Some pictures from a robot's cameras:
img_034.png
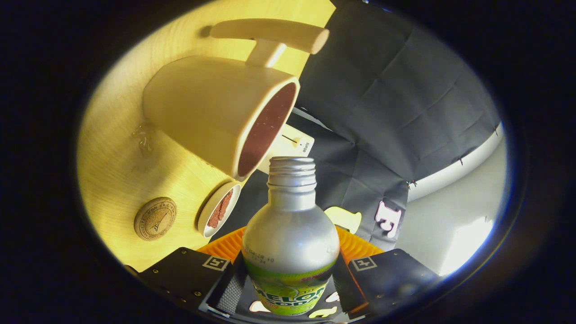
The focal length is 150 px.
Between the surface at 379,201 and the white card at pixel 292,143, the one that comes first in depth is the white card at pixel 292,143.
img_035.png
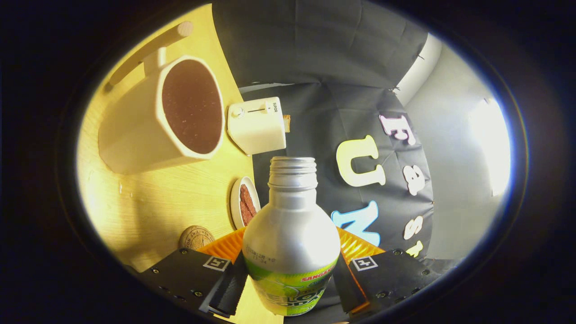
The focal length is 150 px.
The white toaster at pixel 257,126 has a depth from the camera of 34 cm.
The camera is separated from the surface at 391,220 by 66 cm.
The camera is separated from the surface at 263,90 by 78 cm.
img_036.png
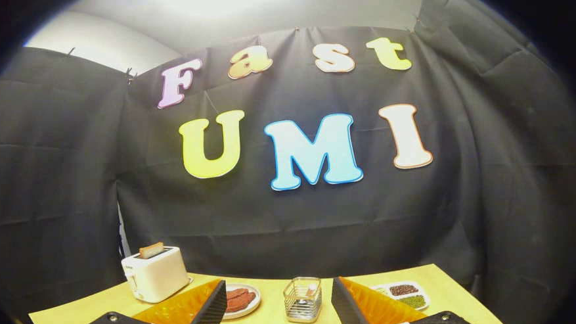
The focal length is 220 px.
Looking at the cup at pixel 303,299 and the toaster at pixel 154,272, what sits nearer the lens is the cup.
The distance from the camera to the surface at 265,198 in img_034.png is 66 cm.
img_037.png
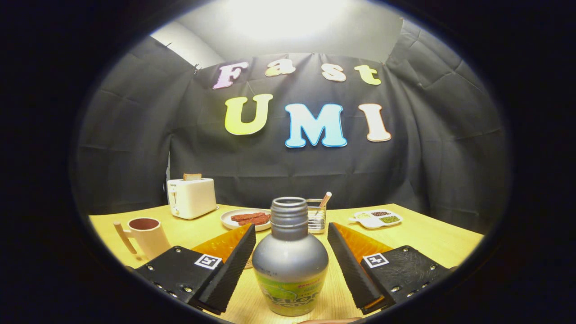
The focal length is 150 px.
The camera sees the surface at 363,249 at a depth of 8 cm.
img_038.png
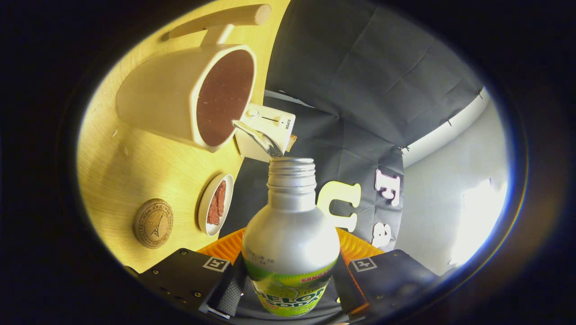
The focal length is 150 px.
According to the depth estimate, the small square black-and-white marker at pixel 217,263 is 6 cm from the camera.
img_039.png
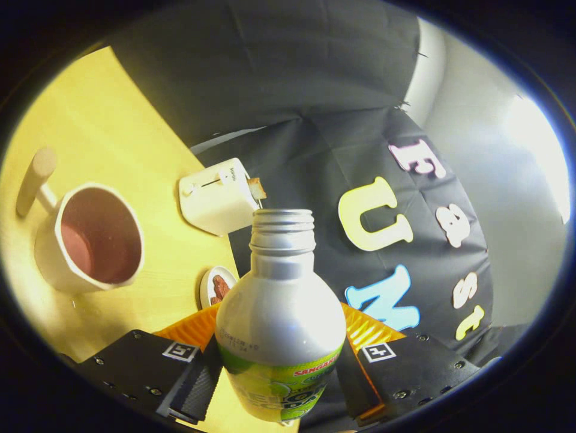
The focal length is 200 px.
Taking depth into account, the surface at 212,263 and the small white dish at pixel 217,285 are 8 cm apart.
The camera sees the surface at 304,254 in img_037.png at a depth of 9 cm.
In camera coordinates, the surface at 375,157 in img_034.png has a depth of 97 cm.
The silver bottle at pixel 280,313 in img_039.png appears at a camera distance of 7 cm.
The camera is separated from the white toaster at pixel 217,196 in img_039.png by 37 cm.
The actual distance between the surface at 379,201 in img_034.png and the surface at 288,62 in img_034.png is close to 103 cm.
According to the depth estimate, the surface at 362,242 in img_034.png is 9 cm from the camera.
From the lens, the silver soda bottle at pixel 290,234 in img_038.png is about 7 cm away.
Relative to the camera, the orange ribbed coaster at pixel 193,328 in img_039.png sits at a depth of 8 cm.
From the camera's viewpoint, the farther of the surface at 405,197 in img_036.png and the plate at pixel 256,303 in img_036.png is the surface at 405,197 in img_036.png.
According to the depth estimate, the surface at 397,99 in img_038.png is 63 cm from the camera.
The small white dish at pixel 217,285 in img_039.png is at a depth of 35 cm.
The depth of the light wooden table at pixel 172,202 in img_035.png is 14 cm.
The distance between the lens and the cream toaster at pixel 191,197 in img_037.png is 42 cm.
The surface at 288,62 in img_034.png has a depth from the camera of 29 cm.
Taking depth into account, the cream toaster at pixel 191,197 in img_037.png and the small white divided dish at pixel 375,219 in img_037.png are 64 cm apart.
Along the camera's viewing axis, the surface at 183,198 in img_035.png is 16 cm out.
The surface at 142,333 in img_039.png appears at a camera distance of 6 cm.
